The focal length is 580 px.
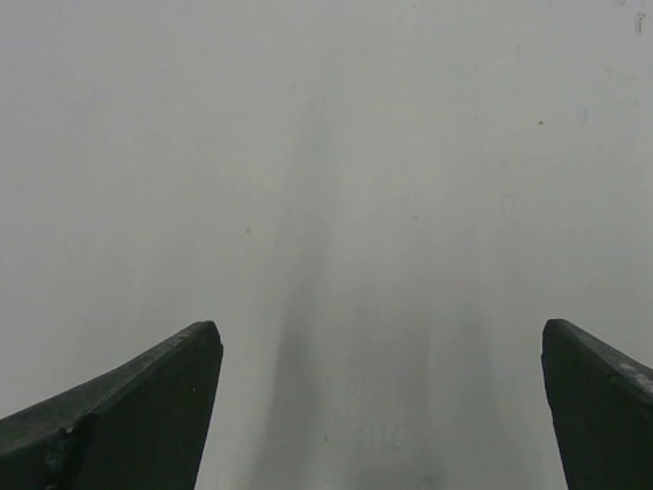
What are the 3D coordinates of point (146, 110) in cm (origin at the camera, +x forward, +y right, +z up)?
(25.1, -7.4, 5.6)

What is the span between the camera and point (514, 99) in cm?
22.2

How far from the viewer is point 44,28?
27.9 centimetres

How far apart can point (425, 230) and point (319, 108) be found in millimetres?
69

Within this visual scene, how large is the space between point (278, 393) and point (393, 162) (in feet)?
0.313

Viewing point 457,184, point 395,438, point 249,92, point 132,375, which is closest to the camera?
point 132,375

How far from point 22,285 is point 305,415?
122 millimetres

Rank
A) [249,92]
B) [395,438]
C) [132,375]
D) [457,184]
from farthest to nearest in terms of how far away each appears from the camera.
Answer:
1. [249,92]
2. [457,184]
3. [395,438]
4. [132,375]

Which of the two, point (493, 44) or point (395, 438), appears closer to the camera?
point (395, 438)

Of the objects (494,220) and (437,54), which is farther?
(437,54)

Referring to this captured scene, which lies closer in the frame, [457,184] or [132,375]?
[132,375]

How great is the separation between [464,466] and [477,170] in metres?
0.106

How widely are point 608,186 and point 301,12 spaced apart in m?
0.149

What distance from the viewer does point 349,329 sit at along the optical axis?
200 millimetres

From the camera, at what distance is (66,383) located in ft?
0.696

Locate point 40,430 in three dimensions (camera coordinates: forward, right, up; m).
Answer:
(0.084, -0.039, -0.026)

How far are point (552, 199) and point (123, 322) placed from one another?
0.162 metres

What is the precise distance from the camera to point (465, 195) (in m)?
0.211

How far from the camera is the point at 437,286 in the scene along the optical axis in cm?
20.0

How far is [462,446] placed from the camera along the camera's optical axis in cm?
17.9

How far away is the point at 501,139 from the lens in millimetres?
217

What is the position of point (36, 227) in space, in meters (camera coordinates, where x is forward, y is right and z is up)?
(0.239, -0.113, 0.007)

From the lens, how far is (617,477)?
0.093m
